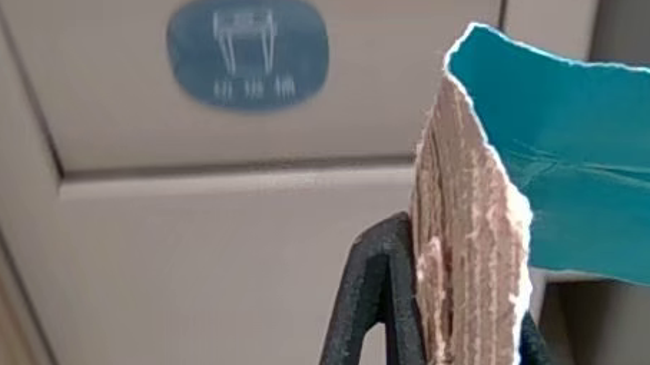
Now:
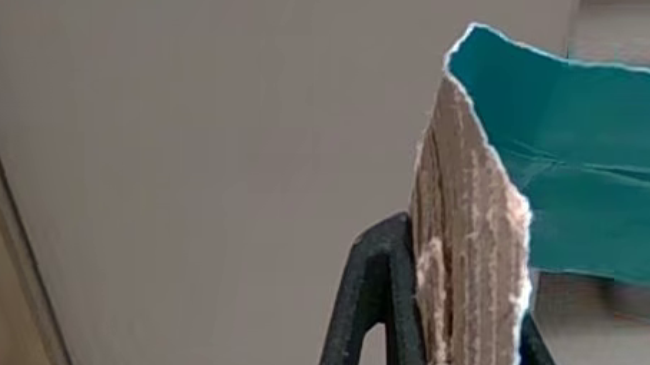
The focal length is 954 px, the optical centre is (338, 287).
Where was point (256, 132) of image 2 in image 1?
[274, 322]
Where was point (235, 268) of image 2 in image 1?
out of view
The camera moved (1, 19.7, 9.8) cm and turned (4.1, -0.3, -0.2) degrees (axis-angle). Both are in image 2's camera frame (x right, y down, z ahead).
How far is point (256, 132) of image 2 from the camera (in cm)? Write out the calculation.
In image 1: (274, 322)
Lens distortion: small
Corrected for the turn = (274, 322) rotated by (-4.1, 0.3, 0.2) degrees = (278, 390)
Parallax in y = 390 − 132 = 258 px
Pixels from centre = 390 − 287 = 103 px
Depth = (focal length × move down − pixels from centre × move ahead) ÷ parallax = (954 × 19.7 − 103 × 9.8) ÷ 258 = (18793.8 − 1009.4) ÷ 258 = 17784.4 ÷ 258 = 68.9 cm
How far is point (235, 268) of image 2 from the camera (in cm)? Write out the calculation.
In image 1: out of view, so can't triangulate
Estimated depth ≈ 78.0 cm
